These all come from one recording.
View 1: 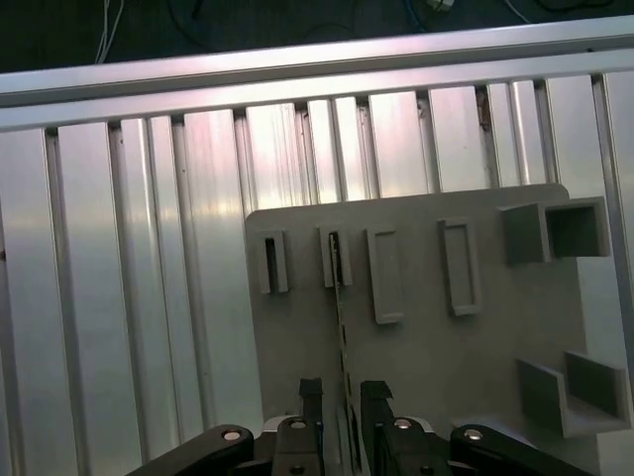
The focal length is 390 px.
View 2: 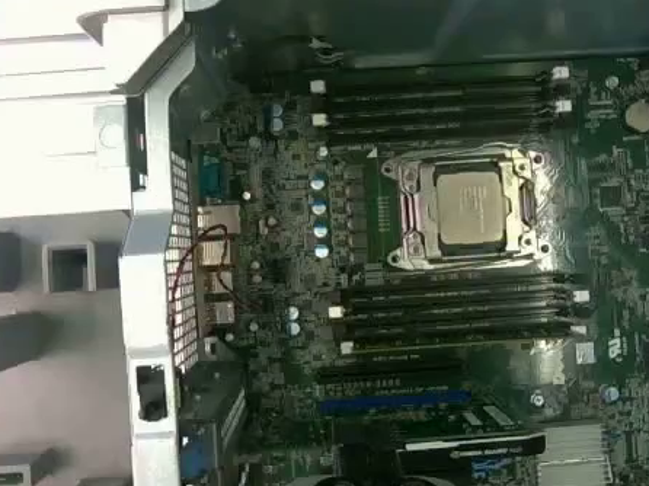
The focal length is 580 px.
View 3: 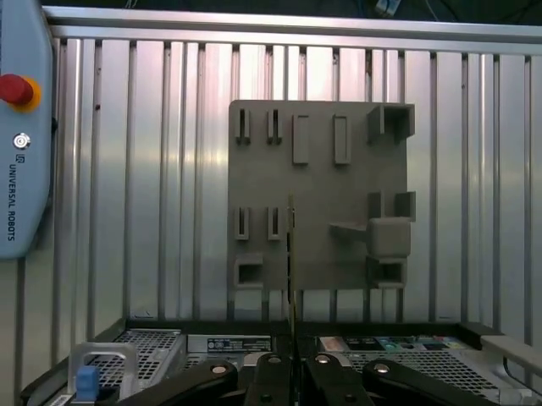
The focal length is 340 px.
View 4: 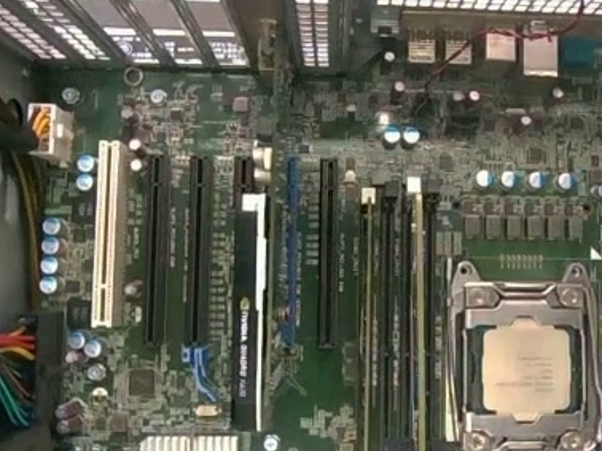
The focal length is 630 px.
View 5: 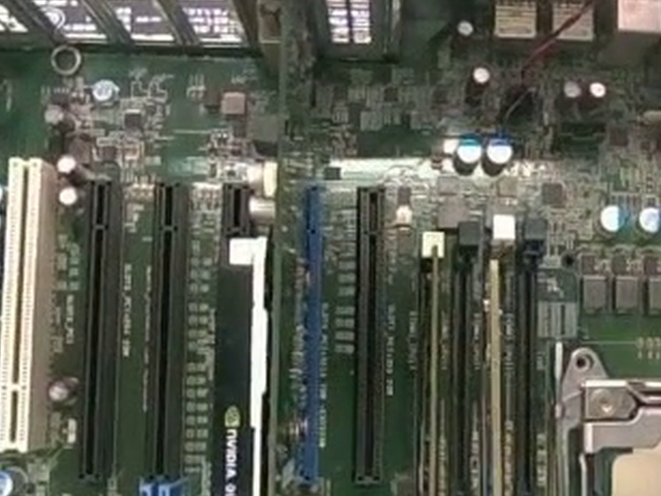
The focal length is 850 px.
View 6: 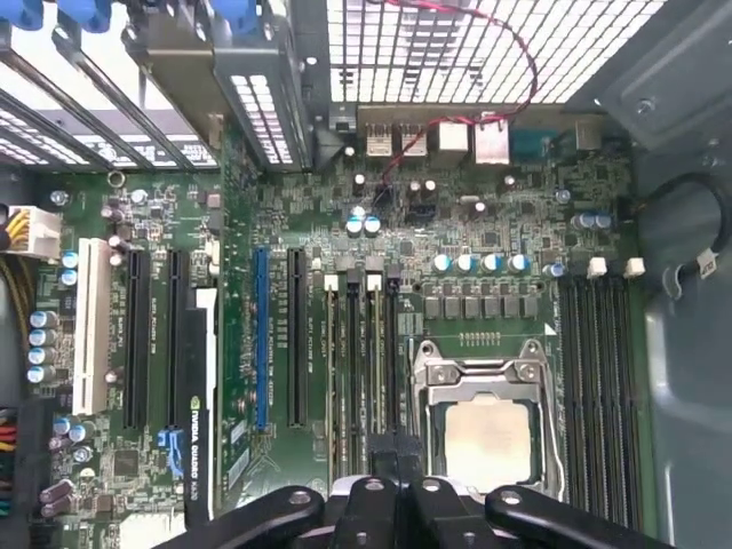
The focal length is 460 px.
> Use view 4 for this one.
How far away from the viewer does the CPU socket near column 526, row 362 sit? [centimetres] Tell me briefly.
About 29.1 cm from the camera.
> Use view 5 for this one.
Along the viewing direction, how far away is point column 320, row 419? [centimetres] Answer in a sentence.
That's 26.2 cm.
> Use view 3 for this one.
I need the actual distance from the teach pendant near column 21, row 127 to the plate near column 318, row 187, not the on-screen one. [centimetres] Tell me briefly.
Best guess: 32.2 cm.
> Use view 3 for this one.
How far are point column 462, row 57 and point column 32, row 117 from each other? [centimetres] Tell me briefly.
Roughly 49.9 cm.
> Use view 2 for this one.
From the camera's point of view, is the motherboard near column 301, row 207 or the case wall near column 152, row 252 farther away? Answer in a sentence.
I think the motherboard.
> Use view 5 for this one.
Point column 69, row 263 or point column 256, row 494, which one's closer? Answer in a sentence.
Point column 256, row 494 is nearer.
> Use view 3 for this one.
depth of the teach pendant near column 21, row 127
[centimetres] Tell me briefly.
Close to 34.6 cm.
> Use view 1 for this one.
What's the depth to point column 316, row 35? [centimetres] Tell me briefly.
Close to 108.0 cm.
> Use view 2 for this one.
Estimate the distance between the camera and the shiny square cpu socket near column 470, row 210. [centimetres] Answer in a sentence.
Its depth is about 35.2 cm.
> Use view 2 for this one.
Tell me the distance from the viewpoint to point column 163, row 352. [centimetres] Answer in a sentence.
I'd estimate 20.6 cm.
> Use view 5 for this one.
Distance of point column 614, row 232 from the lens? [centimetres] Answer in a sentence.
The camera is 26.1 cm from point column 614, row 232.
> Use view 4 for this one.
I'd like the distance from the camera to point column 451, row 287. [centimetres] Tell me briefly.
Approximately 30.0 cm.
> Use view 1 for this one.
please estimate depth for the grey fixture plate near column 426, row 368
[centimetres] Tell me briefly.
About 24.1 cm from the camera.
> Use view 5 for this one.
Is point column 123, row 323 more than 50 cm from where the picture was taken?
no
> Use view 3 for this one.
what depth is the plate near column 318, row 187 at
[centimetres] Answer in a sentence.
That's 38.4 cm.
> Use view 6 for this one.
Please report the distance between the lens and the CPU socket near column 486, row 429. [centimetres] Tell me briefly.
About 22.8 cm.
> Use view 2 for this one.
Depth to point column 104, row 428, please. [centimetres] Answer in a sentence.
It's 36.6 cm away.
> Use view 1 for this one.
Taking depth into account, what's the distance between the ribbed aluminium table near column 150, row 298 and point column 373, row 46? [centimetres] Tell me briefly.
approx 21.6 cm
